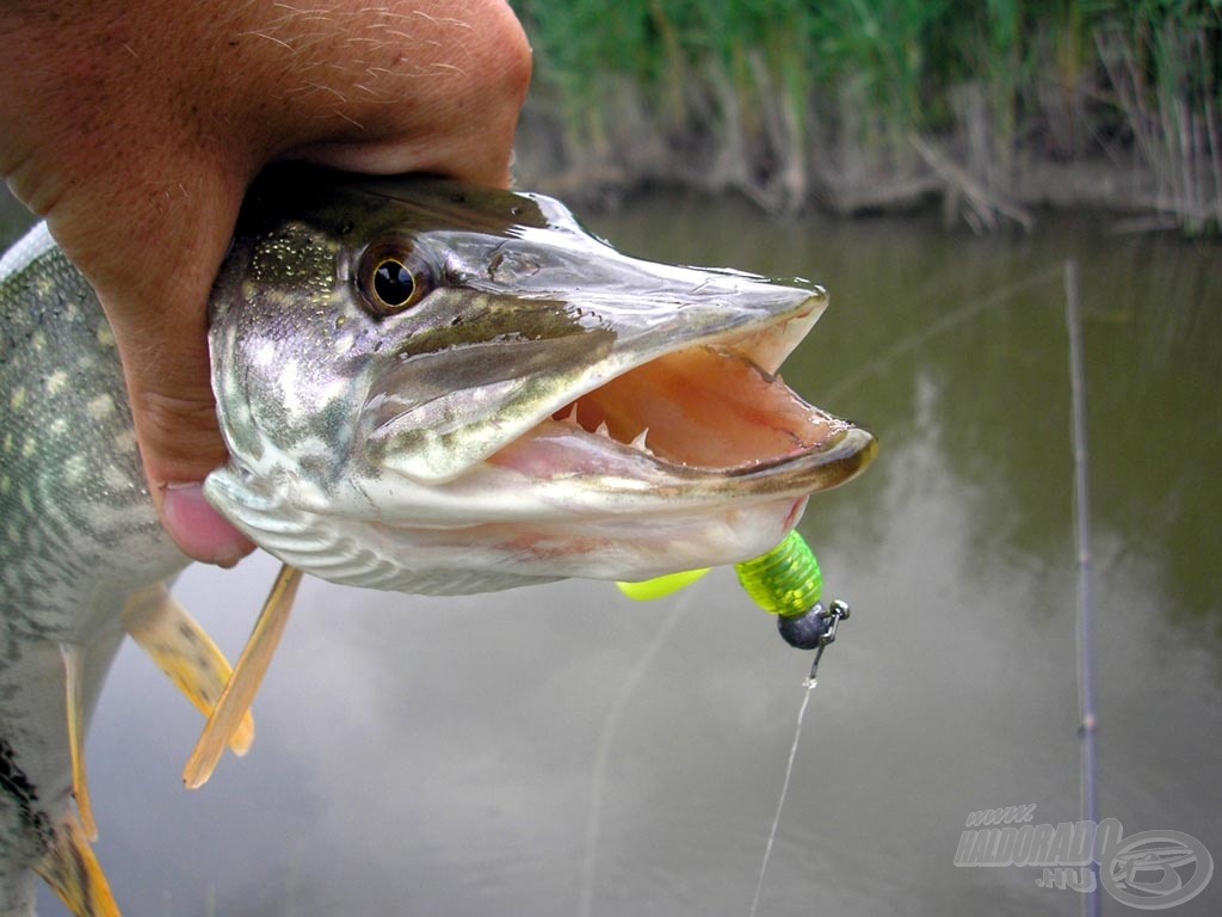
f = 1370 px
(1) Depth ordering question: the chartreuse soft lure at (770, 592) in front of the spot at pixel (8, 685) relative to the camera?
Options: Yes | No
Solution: Yes
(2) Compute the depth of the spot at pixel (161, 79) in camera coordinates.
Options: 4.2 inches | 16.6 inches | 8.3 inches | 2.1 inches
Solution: 8.3 inches
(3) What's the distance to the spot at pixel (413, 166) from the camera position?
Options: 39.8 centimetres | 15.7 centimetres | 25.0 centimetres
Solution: 25.0 centimetres
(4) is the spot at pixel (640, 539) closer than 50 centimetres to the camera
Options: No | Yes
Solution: Yes
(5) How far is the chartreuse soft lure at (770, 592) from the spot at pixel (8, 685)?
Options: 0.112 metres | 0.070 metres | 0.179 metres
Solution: 0.179 metres
